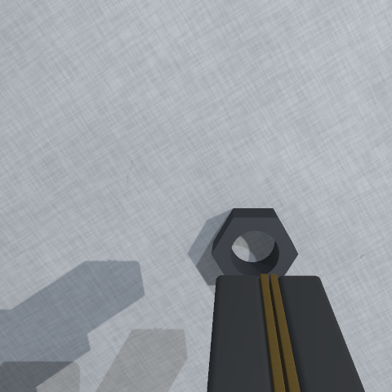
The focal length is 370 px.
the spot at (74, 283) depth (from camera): 219 millimetres
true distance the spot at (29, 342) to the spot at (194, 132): 159 millimetres
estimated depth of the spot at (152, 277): 214 millimetres
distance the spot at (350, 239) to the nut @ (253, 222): 62 millimetres
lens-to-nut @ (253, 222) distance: 181 millimetres
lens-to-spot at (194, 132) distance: 195 millimetres
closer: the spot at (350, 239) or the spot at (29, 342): The spot at (350, 239)
